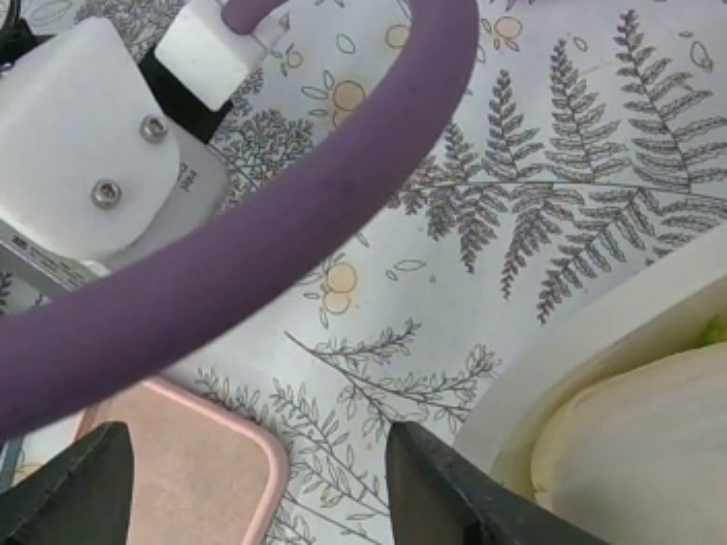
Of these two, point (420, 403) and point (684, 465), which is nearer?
point (684, 465)

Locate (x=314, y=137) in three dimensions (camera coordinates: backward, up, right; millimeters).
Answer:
(-270, 44, -17)

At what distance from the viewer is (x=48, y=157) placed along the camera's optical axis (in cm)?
14.6

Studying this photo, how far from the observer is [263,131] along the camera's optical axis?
0.906 ft

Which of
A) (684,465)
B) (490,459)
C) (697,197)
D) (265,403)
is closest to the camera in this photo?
(684,465)

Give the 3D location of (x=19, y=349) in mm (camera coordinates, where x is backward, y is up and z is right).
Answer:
(-61, -6, -27)

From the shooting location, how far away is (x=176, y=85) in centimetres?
17.0

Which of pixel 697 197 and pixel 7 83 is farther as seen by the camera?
pixel 697 197

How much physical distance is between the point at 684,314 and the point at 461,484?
74 millimetres

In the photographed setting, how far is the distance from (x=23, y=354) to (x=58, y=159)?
0.096 meters

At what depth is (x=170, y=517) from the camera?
0.255m

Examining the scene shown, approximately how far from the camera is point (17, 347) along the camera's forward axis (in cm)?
6.1

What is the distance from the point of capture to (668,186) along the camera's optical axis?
0.779 ft

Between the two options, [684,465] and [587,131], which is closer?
[684,465]

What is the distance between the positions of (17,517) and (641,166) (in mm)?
200

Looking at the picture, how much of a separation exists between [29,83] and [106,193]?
2.5 centimetres

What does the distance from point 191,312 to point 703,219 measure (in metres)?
0.199

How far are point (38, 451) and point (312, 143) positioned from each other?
0.482 ft

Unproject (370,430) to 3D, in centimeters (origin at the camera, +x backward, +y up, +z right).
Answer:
(-24.7, -4.8, 0.2)

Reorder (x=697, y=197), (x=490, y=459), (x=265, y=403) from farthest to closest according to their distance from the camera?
(x=265, y=403)
(x=697, y=197)
(x=490, y=459)

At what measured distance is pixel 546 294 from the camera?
241mm

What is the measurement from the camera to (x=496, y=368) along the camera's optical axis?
0.240 meters

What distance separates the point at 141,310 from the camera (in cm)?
6.4
